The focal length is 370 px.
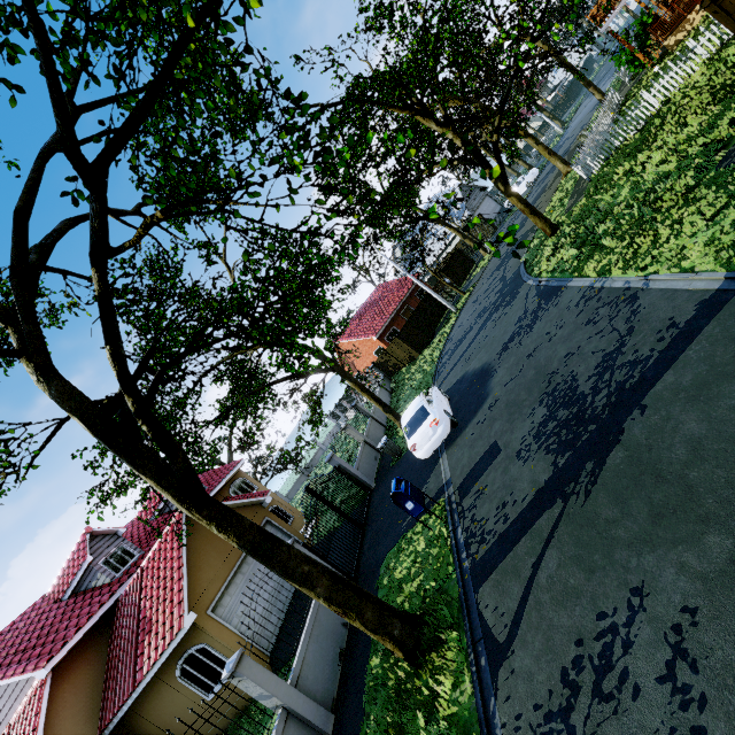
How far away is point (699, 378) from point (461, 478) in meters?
5.87

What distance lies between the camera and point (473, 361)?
15.9 m

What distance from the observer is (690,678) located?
335 centimetres

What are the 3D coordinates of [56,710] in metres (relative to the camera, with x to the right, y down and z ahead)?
(-10.63, 11.73, 12.57)

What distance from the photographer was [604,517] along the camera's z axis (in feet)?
17.1

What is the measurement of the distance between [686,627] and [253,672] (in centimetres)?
755

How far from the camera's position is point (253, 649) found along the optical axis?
1209cm

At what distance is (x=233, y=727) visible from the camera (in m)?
12.0

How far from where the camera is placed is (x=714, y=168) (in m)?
8.58

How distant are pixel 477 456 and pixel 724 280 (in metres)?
6.15

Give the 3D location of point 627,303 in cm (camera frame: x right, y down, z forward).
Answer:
(584, -143, 825)

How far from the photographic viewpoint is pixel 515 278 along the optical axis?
62.4 feet

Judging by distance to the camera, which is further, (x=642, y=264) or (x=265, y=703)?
(x=642, y=264)

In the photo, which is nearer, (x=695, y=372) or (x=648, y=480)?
(x=648, y=480)

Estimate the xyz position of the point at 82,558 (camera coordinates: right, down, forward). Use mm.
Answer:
(-12813, 8585, 16500)

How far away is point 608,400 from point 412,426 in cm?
799

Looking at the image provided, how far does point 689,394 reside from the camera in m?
5.30

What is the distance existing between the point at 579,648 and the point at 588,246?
39.8 ft

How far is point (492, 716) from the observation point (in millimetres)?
4824

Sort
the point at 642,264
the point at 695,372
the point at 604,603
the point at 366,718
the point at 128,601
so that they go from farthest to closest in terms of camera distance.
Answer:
1. the point at 128,601
2. the point at 642,264
3. the point at 366,718
4. the point at 695,372
5. the point at 604,603

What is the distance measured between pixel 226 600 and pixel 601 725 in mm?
12683

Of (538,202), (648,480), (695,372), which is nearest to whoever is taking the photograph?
(648,480)

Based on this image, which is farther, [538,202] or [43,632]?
[538,202]
